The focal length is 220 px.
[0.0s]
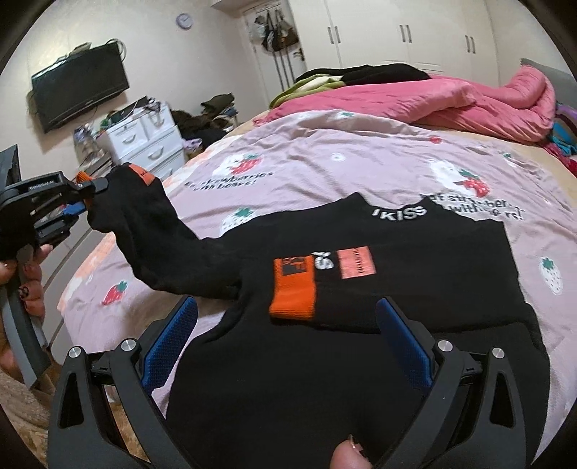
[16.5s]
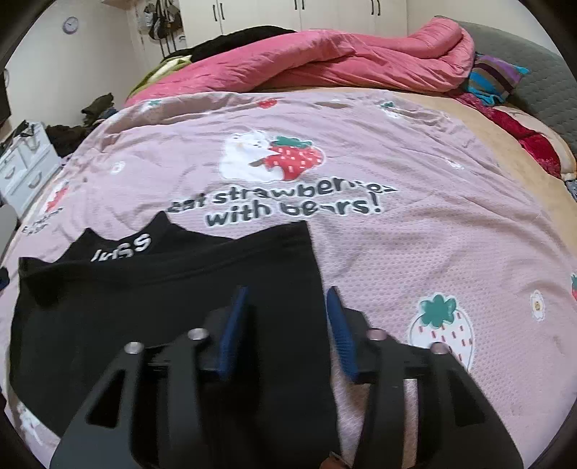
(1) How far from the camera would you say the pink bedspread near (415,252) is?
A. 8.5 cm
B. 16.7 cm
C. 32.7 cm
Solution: B
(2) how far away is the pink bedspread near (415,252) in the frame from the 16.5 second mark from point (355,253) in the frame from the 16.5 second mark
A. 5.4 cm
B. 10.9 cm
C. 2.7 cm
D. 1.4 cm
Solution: A
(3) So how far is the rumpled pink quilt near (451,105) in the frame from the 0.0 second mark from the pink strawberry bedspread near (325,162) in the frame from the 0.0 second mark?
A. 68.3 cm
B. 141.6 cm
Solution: A
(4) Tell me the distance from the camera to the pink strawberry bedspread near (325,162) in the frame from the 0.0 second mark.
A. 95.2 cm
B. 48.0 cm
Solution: B
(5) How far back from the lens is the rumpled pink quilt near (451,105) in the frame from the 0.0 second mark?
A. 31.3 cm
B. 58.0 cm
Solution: B
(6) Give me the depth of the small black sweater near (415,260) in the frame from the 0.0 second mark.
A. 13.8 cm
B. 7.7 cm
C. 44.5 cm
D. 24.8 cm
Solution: D
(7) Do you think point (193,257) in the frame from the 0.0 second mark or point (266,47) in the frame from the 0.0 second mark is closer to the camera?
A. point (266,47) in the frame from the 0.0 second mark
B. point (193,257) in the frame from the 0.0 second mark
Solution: B
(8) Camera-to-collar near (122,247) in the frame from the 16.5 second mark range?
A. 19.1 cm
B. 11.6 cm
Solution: A
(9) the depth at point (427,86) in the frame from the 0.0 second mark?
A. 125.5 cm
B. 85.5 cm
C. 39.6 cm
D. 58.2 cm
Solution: D
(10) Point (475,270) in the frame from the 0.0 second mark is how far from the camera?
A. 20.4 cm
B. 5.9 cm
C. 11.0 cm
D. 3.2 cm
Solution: A
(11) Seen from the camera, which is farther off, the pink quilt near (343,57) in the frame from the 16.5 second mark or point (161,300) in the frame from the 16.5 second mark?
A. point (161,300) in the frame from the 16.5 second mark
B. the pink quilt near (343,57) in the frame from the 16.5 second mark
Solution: B
